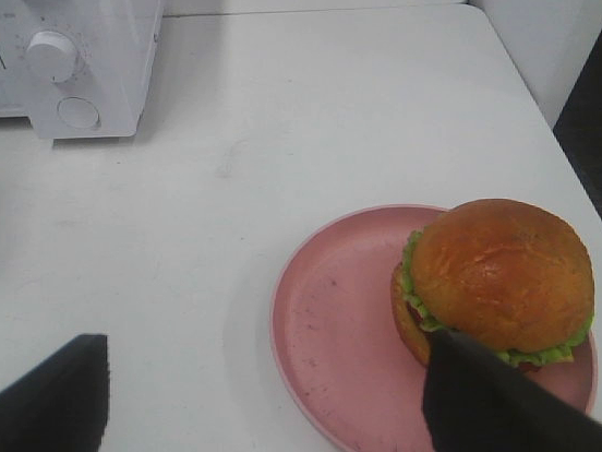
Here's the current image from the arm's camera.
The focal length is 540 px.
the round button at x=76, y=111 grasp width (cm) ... 3.6
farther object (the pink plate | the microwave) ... microwave
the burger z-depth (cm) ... 29.3
